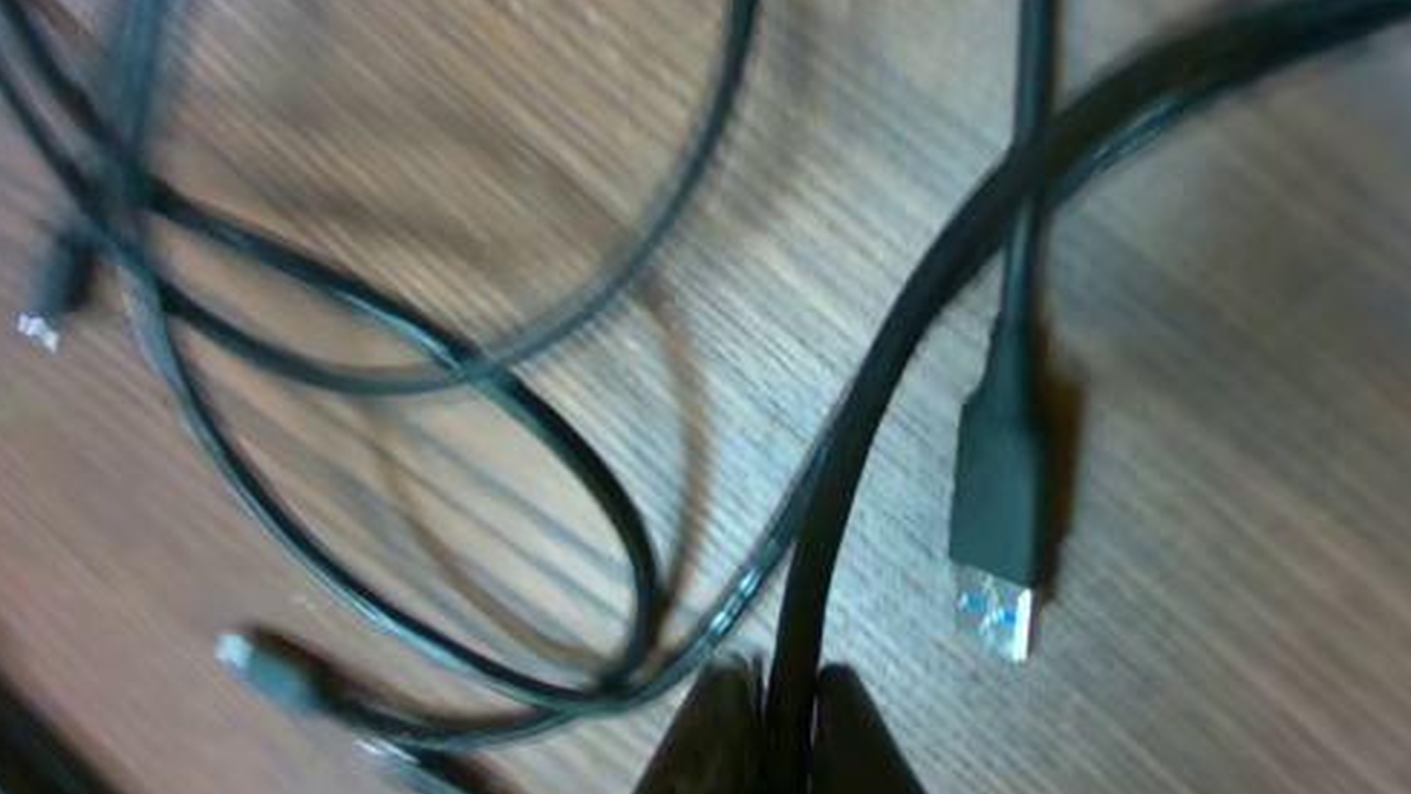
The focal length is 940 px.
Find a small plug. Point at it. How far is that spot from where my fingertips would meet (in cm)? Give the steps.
Where the fingertips would meet: pixel (803, 708), depth ≈ 9.5 cm
Small plug: pixel (996, 518), depth ≈ 13.5 cm
Forward = object depth − fingertip depth = 13.5 − 9.5 = 4.0 cm
Right of the fingertips ≈ 2.8 cm
Down from the fingertips ≈ -1.3 cm
Total distance = √(forward² + right² + down²) = √(4.0² + 2.8² + (-1.3)²) = 5.1 cm
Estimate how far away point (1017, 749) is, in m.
0.15
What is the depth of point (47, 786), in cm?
27.4
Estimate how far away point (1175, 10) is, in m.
0.11
